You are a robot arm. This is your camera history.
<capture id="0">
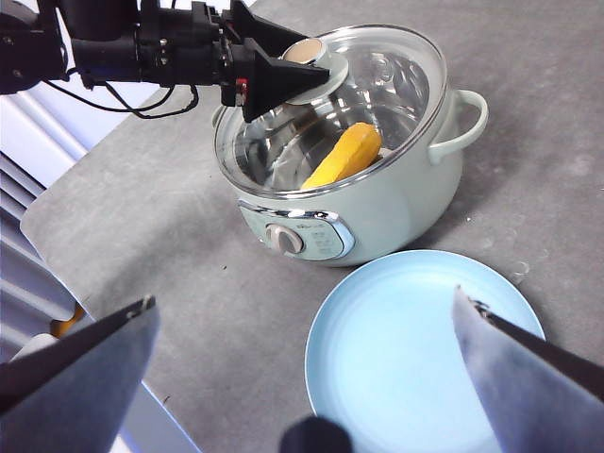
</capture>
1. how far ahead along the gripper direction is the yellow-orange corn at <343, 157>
13.1 inches
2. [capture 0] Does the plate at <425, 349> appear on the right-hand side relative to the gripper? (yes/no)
Yes
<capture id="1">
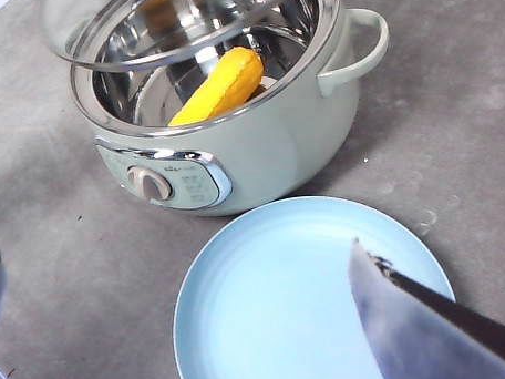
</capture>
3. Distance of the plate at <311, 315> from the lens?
14.8 inches
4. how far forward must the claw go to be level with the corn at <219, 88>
13.1 inches
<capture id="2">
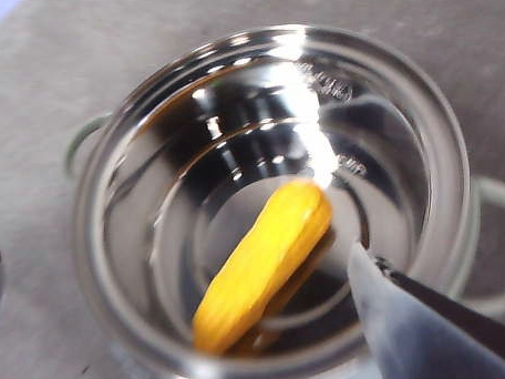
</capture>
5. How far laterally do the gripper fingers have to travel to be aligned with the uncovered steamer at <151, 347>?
0.7 inches to the left
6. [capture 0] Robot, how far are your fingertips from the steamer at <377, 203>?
10.1 inches
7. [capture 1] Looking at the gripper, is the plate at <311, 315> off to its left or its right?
Right
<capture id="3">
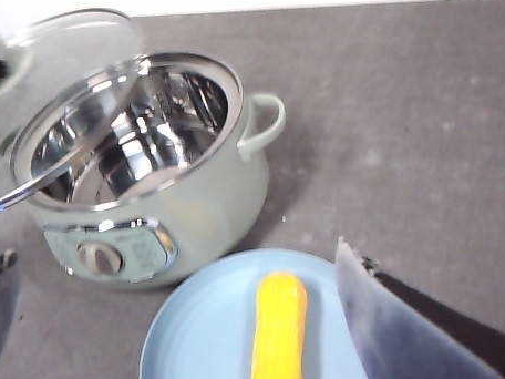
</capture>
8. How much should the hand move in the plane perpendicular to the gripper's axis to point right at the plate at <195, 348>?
0.4 inches to the right; 8.9 inches down
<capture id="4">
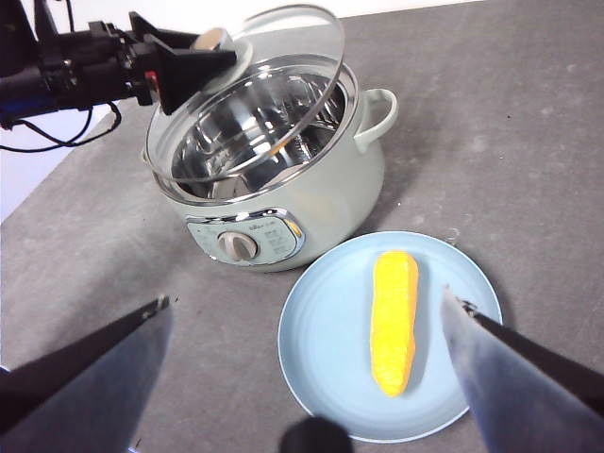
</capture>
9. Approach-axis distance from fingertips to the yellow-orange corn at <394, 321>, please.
8.0 inches
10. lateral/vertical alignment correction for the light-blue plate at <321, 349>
0.4 inches to the right; 7.3 inches down
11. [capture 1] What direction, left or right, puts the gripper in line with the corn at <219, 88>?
Right
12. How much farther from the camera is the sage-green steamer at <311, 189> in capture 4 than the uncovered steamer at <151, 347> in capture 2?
4.8 inches
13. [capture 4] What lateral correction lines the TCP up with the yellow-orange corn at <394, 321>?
2.8 inches to the right
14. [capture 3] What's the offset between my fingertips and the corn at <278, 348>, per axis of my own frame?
2.8 inches to the right; 7.4 inches down; 7.6 inches forward
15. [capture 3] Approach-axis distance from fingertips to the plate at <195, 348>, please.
9.4 inches
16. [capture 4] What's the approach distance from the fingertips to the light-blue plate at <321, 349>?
9.1 inches
